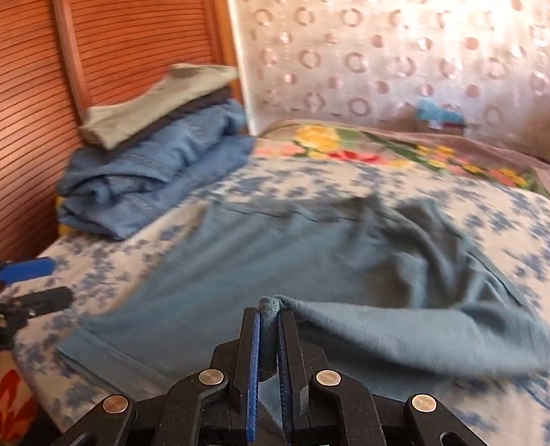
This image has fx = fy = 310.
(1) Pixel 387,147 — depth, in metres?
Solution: The camera is 1.189 m from pixel 387,147.
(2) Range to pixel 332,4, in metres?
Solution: Close to 1.633 m.
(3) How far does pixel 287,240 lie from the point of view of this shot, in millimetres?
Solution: Roughly 299 mm.
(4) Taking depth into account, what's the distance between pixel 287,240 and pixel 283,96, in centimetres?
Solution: Best guess: 212.0 cm.
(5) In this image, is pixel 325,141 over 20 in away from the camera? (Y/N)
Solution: Y
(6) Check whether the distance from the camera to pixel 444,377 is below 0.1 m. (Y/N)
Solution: N
